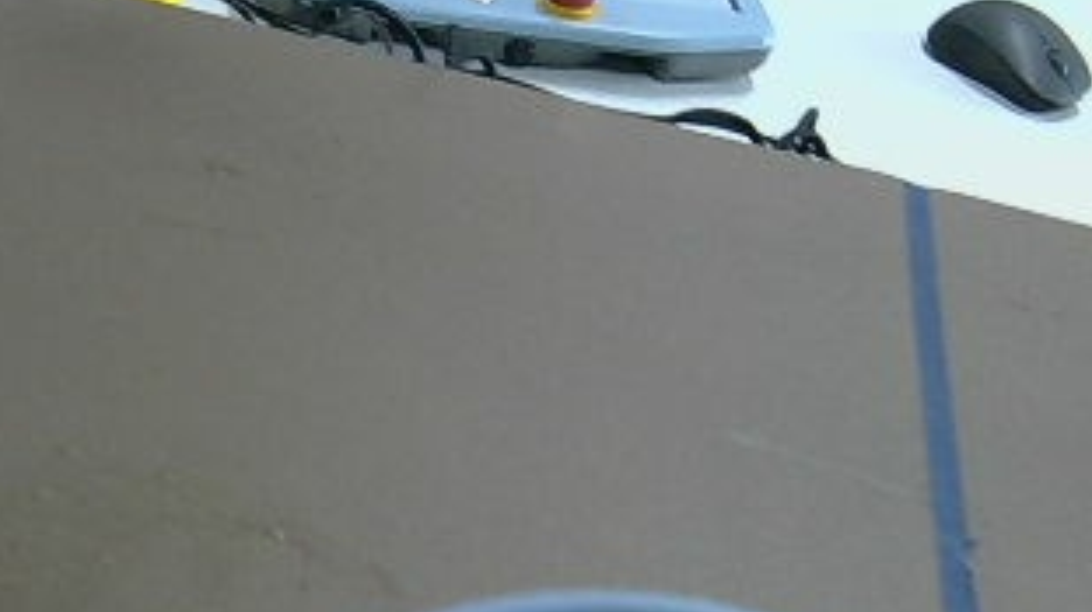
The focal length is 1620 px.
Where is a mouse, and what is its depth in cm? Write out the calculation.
Pixel: (995, 40)
Opposite edges: (947, 12), (1083, 92)
Span in pixels = sqrt((1083 - 947)**2 + (92 - 12)**2) = 158 px
Real span ~ 9.4 cm
Distance = focal length * real span / span in pixels = 1620 * 9.4 / 158 = 96.4 cm
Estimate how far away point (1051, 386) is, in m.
0.529
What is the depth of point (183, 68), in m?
0.601
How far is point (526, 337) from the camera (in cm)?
50.0
